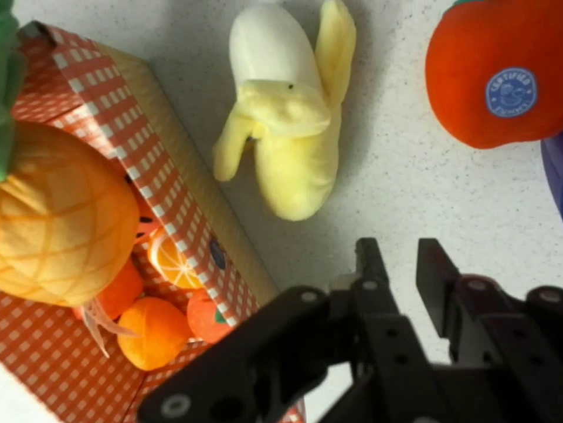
How far does the orange plush at (154, 333) lie from the point of view of this shot?
That's 338 mm.

What's the distance to the pineapple plush at (40, 211) from the camera position?
About 189 mm.

Does the yellow banana plush at (297, 171) lie beyond 400 mm of the camera? Write 1 for yes and 0 for no.
0

Is pixel (515, 193) farther from the camera than pixel (39, 376), or is it the other way around?
I'd go with pixel (39, 376).

What's the camera depth reading for pixel (145, 85)?
Maybe 256 mm.

Please give distance of the pineapple plush at (40, 211) from the yellow banana plush at (297, 171).
Around 121 mm.

Estimate depth: pixel (53, 172).
Somewhere near 193 mm.

